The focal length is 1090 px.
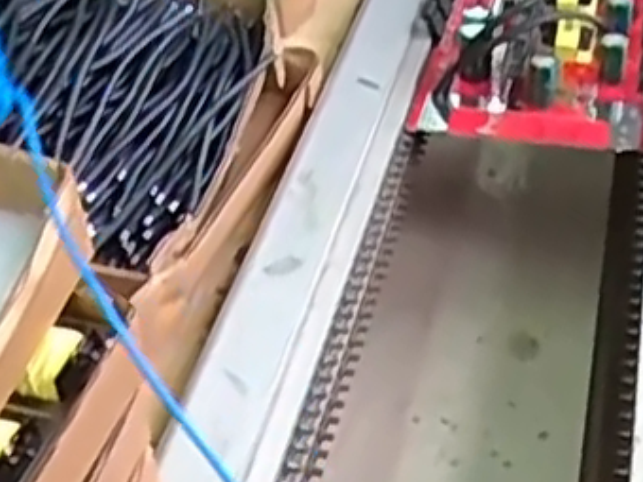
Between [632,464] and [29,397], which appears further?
[632,464]

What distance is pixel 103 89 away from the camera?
53.5 cm

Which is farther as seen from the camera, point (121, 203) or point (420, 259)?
point (420, 259)

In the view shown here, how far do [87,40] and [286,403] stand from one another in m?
0.217

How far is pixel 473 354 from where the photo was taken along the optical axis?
0.597 metres

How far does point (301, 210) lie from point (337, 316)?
0.066 m

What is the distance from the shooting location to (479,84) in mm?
619

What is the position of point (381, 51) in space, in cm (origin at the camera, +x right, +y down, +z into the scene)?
(3.5, -10.9, 63.0)

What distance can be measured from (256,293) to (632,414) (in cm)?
17.0

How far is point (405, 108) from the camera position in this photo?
606 millimetres

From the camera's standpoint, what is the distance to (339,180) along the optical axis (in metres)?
0.542

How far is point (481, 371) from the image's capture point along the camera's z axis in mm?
588

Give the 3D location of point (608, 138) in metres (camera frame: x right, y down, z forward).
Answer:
(0.153, -0.055, 0.573)

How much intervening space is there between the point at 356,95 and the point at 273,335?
0.185m

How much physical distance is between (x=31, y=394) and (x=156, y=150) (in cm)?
23.4

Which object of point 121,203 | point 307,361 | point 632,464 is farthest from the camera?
point 121,203

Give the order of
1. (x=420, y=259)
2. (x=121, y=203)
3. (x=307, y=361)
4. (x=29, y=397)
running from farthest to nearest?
(x=420, y=259), (x=121, y=203), (x=307, y=361), (x=29, y=397)

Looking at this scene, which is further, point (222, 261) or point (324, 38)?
point (324, 38)

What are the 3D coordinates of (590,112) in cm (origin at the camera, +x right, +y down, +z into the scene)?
(15.1, -7.2, 60.1)

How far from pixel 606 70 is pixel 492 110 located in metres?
0.067

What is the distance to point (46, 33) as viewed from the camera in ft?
1.795

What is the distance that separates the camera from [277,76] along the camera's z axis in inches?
24.69

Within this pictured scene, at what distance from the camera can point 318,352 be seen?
18.30 inches
